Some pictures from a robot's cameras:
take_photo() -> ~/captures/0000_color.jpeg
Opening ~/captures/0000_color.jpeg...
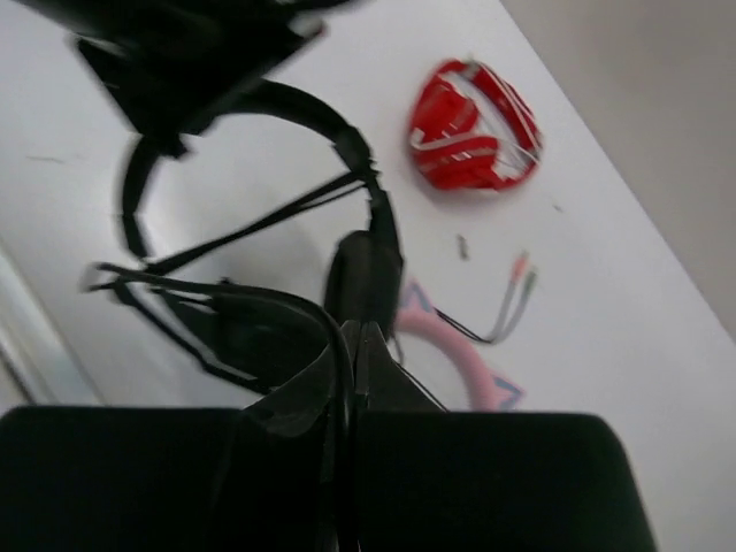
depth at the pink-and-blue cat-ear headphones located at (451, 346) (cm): 48.0
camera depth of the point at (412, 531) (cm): 2.8
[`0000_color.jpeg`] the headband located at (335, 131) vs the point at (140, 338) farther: point at (140, 338)
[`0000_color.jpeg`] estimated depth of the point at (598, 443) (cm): 3.2
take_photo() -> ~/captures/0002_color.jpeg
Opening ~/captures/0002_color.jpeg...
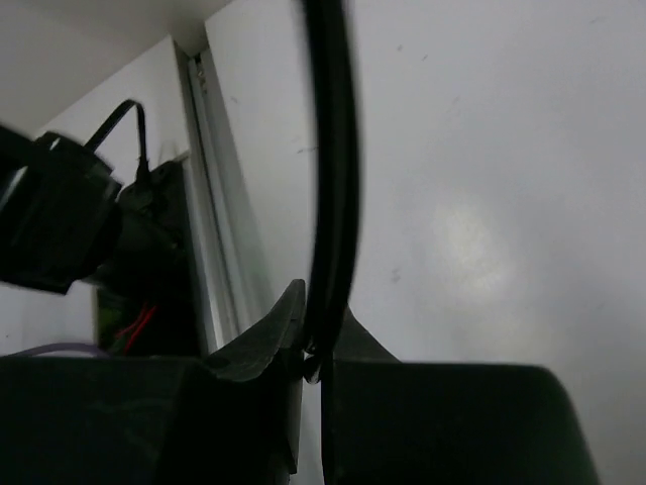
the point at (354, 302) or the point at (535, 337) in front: point at (535, 337)
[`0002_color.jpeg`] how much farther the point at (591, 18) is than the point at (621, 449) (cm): 8.5
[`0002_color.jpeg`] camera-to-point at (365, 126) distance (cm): 30.0
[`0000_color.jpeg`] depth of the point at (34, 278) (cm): 37.5
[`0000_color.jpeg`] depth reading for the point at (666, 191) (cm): 62.7
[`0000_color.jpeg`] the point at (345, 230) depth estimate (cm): 48.6
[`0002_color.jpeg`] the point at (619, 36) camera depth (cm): 24.5
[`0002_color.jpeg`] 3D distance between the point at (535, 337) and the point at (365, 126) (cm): 18.5
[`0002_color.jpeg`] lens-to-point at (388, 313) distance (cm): 23.9
